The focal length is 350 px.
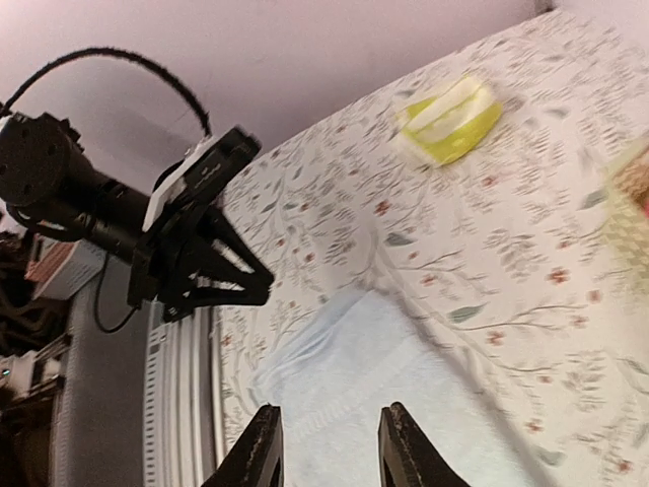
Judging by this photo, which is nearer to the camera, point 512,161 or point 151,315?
point 512,161

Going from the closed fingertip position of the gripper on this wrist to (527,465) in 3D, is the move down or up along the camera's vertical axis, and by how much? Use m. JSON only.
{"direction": "down", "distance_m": 0.118}

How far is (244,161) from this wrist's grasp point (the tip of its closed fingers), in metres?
0.160

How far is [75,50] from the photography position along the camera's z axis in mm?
409

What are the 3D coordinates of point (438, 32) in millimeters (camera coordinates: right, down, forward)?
(194, -359, 501)

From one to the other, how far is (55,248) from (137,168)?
1.074 ft

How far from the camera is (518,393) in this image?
22.7 centimetres

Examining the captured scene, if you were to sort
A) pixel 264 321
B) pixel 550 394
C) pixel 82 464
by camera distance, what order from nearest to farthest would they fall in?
pixel 550 394, pixel 264 321, pixel 82 464

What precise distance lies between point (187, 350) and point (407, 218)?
343mm

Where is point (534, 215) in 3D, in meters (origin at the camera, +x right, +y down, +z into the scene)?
(0.200, -0.025, 0.290)

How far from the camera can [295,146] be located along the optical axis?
21.55 inches

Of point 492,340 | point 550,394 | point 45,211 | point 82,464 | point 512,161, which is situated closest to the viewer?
point 45,211

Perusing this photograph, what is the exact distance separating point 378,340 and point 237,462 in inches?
10.32

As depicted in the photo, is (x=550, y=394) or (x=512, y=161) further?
(x=512, y=161)

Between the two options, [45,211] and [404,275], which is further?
[404,275]

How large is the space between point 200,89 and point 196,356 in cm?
42.9

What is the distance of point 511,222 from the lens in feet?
0.988

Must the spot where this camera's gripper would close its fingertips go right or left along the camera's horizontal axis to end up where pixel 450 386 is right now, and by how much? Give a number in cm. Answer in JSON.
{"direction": "right", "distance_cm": 10.3}

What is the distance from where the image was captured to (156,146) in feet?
1.961

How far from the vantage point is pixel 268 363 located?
0.366 metres

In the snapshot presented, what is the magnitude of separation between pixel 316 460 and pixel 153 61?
602 mm

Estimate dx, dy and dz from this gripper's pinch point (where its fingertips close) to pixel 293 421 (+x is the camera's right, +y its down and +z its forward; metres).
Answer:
(-0.034, 0.128, 0.220)

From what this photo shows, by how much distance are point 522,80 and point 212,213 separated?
16.31 inches

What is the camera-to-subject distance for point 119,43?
426mm

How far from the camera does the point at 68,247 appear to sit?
0.651 m

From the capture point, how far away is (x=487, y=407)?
0.772ft

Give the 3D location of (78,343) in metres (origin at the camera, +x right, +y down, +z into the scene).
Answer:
(-0.595, 0.245, 0.659)
